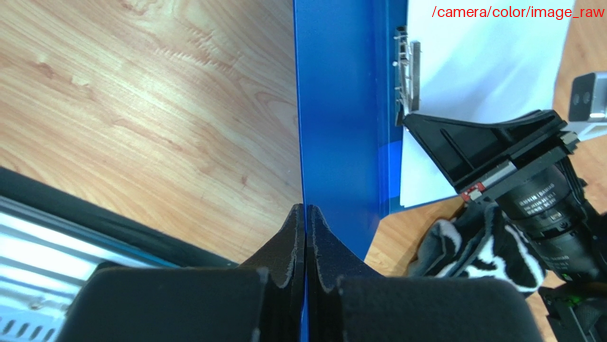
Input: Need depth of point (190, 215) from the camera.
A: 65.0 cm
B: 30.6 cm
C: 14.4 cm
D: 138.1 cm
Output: B
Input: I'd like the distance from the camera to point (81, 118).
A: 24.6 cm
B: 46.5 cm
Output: A
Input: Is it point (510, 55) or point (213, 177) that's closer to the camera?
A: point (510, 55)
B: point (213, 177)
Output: B
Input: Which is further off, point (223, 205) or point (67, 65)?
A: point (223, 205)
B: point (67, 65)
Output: A
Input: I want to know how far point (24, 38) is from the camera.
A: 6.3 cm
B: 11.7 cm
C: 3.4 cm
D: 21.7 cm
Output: D
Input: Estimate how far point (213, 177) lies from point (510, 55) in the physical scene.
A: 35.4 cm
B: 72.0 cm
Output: A
